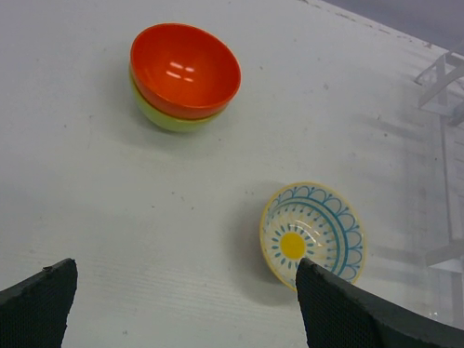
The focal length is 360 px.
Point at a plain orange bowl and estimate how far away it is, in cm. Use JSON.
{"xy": [184, 71], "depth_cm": 39.5}
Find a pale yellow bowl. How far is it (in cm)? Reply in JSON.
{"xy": [165, 122], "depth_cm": 37.0}
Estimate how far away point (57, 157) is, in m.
0.376
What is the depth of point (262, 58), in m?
0.487
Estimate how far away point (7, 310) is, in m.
0.096
